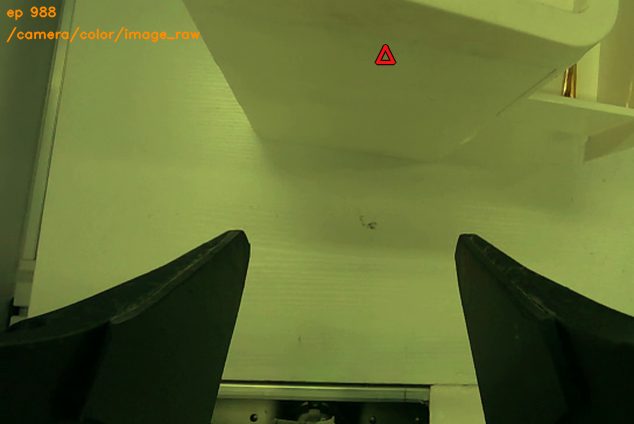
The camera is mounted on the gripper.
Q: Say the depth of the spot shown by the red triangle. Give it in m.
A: 0.213 m.
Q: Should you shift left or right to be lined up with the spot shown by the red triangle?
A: Right.
